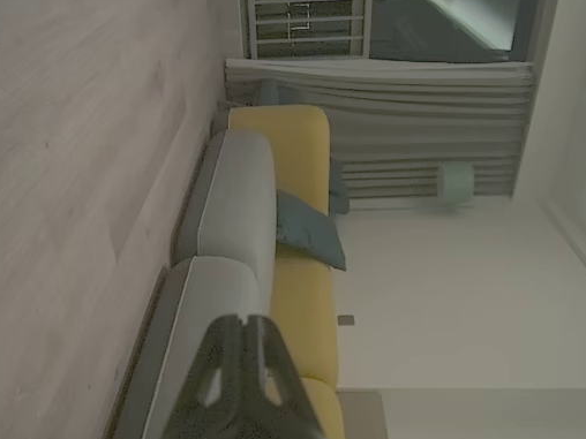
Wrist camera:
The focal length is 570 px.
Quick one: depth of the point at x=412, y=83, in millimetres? Depth: 4301 millimetres.
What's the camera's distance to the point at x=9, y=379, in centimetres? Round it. Around 93 centimetres.
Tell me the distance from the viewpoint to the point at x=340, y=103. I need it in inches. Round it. 170 inches, roughly.
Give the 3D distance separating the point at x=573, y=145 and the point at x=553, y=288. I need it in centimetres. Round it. It comes to 143 centimetres.
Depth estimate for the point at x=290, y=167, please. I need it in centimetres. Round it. Roughly 338 centimetres.
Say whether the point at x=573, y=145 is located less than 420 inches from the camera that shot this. Yes
